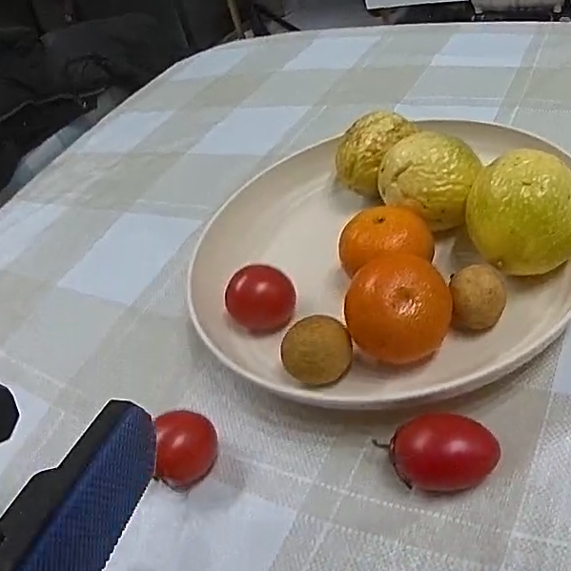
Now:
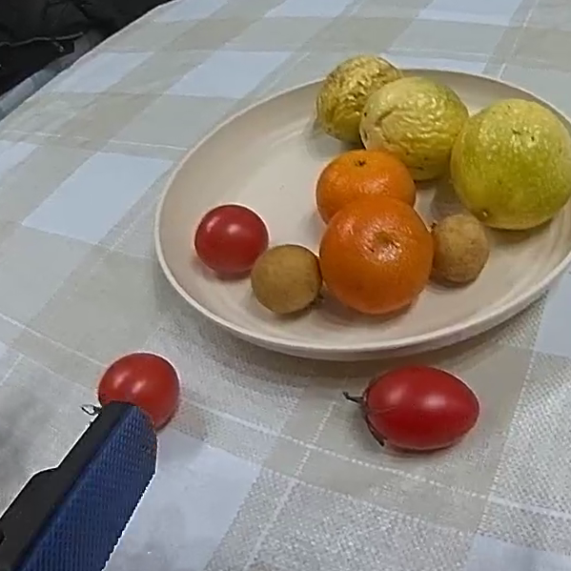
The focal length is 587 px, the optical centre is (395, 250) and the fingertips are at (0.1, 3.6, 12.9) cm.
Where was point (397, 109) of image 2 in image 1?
[412, 164]
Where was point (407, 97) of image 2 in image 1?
[421, 153]
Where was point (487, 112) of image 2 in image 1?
[498, 163]
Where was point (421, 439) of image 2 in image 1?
[447, 481]
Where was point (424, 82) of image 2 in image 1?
[436, 137]
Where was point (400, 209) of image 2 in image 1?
[418, 264]
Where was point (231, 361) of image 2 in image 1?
[265, 415]
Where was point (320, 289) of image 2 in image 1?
[347, 343]
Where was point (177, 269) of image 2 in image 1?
[210, 327]
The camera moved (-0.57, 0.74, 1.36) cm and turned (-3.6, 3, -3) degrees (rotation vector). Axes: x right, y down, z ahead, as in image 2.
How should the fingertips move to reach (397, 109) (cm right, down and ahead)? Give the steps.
Match in image 1: (412, 164)
Lens distortion: too large to triangulate
Depth ≈ 29.3 cm
Right of the camera ≈ 0.1 cm
Down from the camera ≈ -7.2 cm
From the fingertips = (right, down, depth) - fingertips = (0.1, -7.2, 29.3) - (0.1, 3.6, 12.9) = (0.0, -10.8, 16.4) cm
Would closing now pinch that exact spot? no
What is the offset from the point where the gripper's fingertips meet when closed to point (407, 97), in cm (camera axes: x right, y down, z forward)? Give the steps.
Match in image 1: (421, 153)
Lens distortion: too large to triangulate
Depth ≈ 29.4 cm
Right of the camera ≈ 0.6 cm
Down from the camera ≈ -7.9 cm
From the fingertips = (right, down, depth) - fingertips = (0.6, -7.9, 29.4) - (0.1, 3.6, 12.9) = (0.5, -11.5, 16.5) cm
Would closing now pinch that exact spot? no
